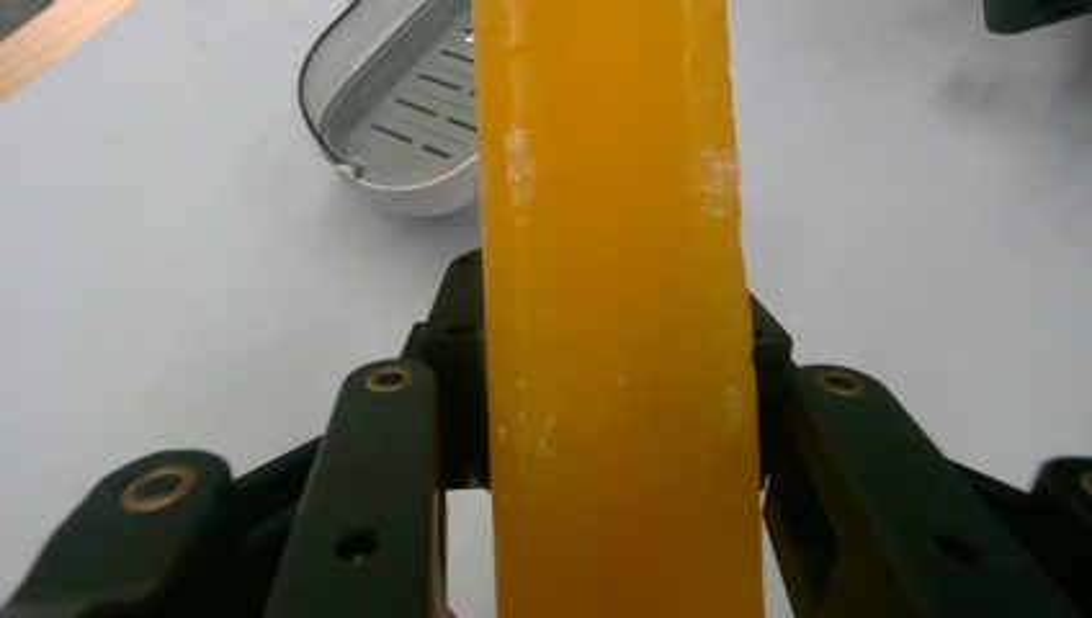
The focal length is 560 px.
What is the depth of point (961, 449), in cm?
22.6
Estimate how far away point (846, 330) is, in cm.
24.4
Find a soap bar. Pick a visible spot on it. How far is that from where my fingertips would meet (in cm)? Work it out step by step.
Where the fingertips would meet: at (570, 285), depth ≈ 10.8 cm
Soap bar: at (624, 418), depth ≈ 7.2 cm
Ahead = object depth − fingertip depth = 7.2 − 10.8 = -3.6 cm
Right of the fingertips ≈ 0.5 cm
Down from the fingertips ≈ 1.9 cm
Straight-line distance = √(ahead² + right² + down²) = √((-3.6)² + 0.5² + 1.9²) = 4.1 cm
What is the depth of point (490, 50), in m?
0.078
